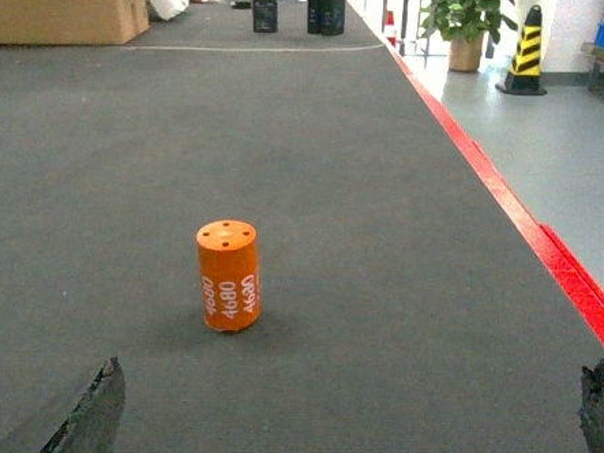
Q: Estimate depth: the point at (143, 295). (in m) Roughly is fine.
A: 0.47
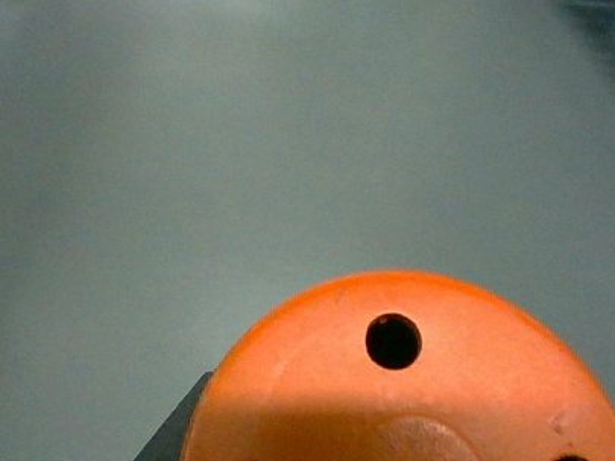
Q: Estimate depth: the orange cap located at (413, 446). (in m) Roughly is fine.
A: 0.07
